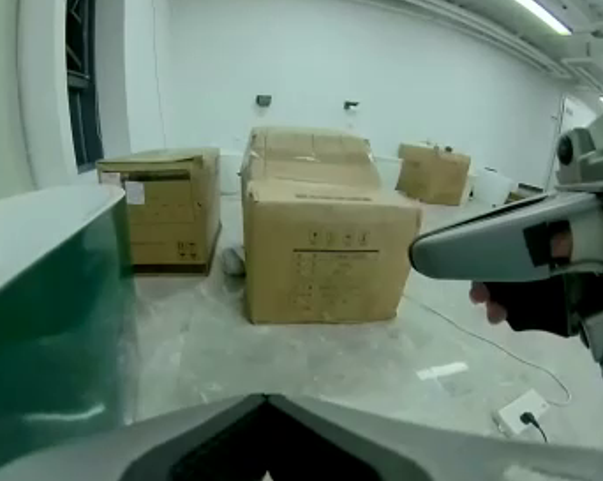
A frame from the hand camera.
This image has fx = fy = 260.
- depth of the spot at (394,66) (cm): 309
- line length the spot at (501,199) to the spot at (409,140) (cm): 178
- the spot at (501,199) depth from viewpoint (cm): 376
